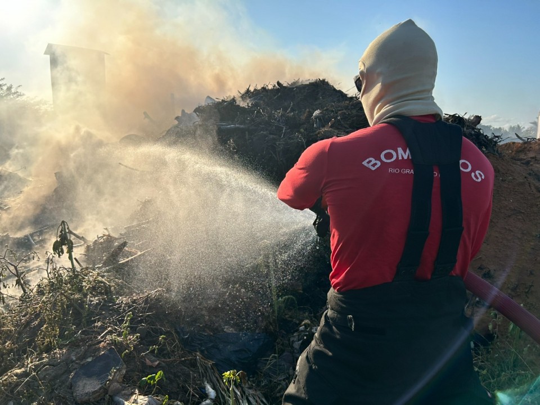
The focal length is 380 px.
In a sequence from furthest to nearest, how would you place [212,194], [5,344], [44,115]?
[44,115]
[212,194]
[5,344]

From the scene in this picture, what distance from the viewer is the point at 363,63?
6.63ft

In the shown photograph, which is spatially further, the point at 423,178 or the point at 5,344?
the point at 5,344

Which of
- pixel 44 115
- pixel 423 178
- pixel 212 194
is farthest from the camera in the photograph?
pixel 44 115

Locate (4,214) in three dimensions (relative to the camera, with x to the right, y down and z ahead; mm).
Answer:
(-8119, 370, 11703)

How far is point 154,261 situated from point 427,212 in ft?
13.1

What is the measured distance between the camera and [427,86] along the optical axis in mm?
1887

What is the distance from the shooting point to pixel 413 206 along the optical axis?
1606 mm

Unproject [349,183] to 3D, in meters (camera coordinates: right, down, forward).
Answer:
(0.35, -0.09, 1.69)

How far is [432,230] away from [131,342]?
283 cm

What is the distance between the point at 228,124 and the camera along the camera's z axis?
302 inches

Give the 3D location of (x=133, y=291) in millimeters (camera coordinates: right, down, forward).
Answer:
(-1551, 1014, 4348)

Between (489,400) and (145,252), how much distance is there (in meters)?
4.29

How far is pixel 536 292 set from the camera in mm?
4039

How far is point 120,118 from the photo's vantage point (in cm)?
1897

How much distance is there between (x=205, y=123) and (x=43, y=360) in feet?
18.8

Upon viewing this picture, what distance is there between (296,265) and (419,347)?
2986 mm

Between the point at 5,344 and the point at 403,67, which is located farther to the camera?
the point at 5,344

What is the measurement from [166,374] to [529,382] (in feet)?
9.69

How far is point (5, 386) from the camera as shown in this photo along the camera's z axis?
9.89 ft

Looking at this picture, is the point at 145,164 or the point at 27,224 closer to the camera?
the point at 145,164

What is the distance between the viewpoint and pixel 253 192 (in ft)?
19.9

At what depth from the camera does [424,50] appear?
187 cm
